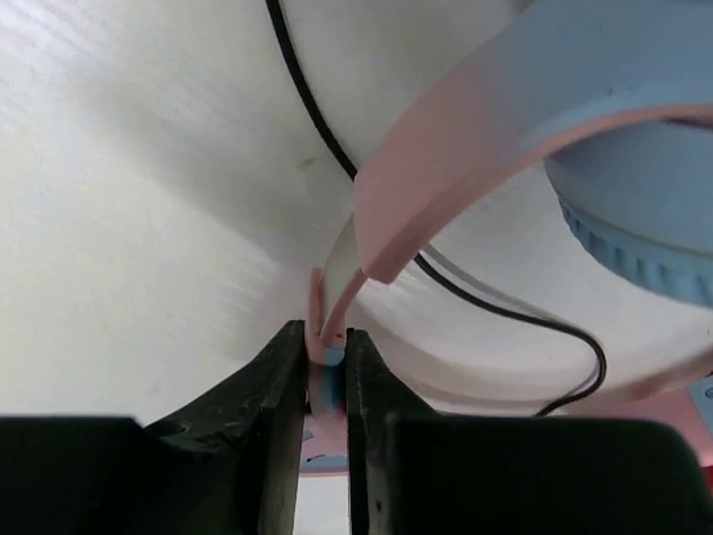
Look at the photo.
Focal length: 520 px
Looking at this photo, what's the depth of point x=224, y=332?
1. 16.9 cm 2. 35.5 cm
1.
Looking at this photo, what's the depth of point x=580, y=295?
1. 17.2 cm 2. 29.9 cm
1.
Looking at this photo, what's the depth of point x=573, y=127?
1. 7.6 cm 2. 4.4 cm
1.
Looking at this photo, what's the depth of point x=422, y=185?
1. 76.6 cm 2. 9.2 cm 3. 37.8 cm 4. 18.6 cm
2.
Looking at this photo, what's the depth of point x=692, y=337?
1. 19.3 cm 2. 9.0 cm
1.
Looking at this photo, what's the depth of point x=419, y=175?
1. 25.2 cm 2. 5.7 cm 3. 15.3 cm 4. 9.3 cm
4.
